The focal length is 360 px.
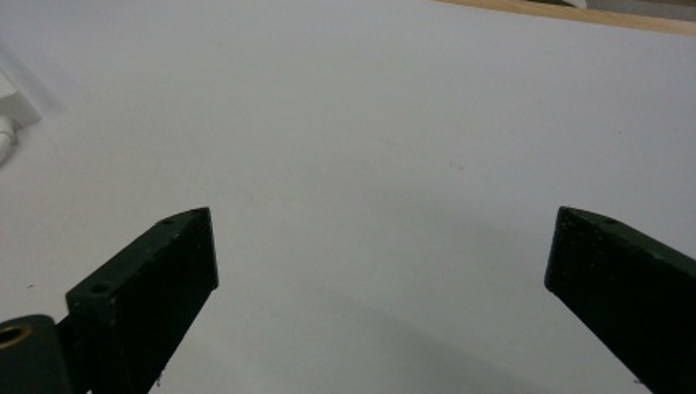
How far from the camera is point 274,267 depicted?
164 millimetres

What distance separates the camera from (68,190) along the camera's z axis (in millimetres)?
205

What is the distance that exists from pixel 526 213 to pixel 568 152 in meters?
0.058

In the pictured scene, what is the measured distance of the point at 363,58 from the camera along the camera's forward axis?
29.3cm

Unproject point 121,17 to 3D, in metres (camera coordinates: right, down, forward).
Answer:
(-0.246, -0.195, 0.384)

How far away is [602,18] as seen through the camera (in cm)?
33.8

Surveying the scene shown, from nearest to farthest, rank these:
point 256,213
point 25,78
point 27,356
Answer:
point 27,356 → point 256,213 → point 25,78

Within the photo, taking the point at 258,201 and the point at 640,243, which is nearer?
the point at 640,243

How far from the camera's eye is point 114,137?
23.6 cm

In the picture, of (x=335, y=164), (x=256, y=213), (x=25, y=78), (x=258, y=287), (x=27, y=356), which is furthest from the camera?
(x=25, y=78)

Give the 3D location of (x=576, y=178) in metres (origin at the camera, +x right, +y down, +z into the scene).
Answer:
(0.122, -0.010, 0.191)

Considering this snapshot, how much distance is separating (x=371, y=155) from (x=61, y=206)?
176 mm

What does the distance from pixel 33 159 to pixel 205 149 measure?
111 millimetres

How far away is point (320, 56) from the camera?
0.298 m

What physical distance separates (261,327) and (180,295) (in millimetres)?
75

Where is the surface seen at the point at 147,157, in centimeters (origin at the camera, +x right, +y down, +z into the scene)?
(-12.4, -2.5, 22.1)

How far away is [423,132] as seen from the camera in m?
0.224

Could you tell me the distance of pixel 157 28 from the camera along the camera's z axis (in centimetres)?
35.8

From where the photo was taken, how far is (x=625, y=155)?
202 mm

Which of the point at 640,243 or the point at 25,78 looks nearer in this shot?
the point at 640,243

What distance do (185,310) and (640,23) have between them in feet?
1.415

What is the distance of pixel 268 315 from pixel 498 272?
0.330 ft

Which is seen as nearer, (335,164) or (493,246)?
(493,246)
